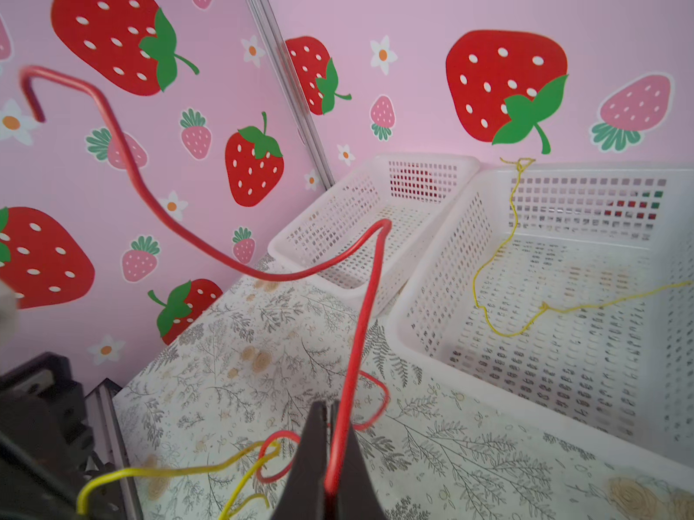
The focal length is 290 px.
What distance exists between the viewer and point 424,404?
1.205ft

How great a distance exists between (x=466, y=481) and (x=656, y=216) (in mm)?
385

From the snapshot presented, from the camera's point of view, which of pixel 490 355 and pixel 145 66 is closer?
pixel 490 355

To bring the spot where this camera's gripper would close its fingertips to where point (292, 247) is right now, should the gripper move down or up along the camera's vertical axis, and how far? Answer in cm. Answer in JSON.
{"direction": "up", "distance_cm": 7.3}

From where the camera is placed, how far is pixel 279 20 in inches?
26.02

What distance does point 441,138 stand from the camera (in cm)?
60.1

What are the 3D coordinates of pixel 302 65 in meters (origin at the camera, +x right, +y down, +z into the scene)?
(-0.112, -0.450, 0.702)

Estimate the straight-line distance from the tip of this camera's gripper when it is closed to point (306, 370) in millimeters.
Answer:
383

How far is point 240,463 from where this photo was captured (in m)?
0.388

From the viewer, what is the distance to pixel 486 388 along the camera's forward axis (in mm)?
257

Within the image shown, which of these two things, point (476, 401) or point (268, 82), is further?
point (268, 82)

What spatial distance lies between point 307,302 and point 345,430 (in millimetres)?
497

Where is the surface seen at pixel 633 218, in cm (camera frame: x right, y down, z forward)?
(37.4, -5.2, 40.7)

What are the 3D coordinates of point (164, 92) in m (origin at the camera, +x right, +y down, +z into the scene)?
(-0.371, -0.317, 0.558)

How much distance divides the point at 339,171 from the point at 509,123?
0.467 m

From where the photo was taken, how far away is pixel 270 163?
2.507 ft

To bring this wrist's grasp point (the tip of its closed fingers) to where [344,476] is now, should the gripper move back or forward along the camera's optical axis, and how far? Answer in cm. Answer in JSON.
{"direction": "back", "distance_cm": 3.0}

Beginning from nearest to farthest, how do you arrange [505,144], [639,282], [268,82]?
1. [639,282]
2. [505,144]
3. [268,82]

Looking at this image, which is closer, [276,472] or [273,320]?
[276,472]

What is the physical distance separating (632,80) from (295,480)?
561 mm

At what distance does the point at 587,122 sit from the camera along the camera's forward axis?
1.460 ft

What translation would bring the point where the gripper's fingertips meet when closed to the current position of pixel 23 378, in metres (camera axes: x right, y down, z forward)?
(-0.173, 0.014, 0.056)

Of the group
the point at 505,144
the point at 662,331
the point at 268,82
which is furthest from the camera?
the point at 268,82

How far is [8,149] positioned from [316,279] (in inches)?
20.92

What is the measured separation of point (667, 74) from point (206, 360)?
0.781 m

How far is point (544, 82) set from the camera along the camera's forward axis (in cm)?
44.6

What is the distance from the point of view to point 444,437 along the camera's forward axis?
0.338 m
